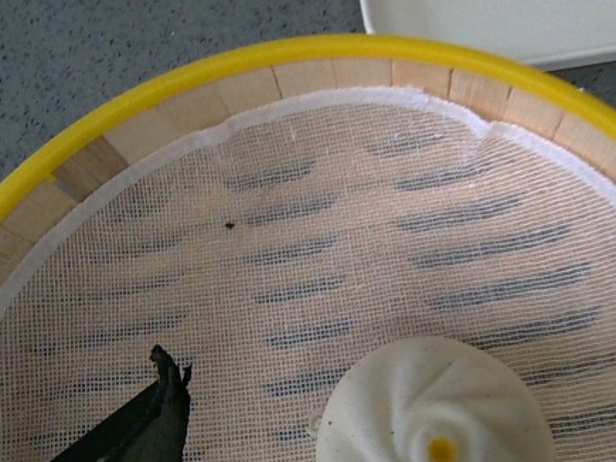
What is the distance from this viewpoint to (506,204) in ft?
0.556

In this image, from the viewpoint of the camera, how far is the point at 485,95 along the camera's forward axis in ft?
0.527

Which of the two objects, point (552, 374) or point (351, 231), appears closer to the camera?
point (552, 374)

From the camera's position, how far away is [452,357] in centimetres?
13.0

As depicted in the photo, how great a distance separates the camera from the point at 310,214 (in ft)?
0.594

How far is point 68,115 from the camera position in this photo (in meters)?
0.251

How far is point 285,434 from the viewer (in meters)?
0.154

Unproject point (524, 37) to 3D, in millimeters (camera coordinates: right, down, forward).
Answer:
(89, -79, 230)

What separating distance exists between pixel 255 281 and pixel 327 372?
3.6 centimetres

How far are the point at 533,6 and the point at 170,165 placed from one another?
16.5 cm

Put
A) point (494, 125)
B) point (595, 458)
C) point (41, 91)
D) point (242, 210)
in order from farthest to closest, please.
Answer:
point (41, 91) > point (242, 210) > point (494, 125) > point (595, 458)

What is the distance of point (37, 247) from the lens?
172 millimetres

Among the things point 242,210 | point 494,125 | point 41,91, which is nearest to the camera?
point 494,125

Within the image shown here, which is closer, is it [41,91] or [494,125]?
[494,125]

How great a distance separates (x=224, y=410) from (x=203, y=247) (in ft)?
0.168

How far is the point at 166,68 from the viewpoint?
25.1cm

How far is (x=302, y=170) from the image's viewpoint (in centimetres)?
18.5

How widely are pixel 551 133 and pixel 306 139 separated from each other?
0.075 meters

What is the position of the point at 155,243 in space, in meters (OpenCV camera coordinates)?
(-0.048, 0.004, 0.184)

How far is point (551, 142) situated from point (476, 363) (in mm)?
69

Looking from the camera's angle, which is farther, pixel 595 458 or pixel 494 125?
pixel 494 125

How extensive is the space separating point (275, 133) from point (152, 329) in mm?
72

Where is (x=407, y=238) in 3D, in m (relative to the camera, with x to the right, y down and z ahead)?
(0.031, 0.003, 0.173)
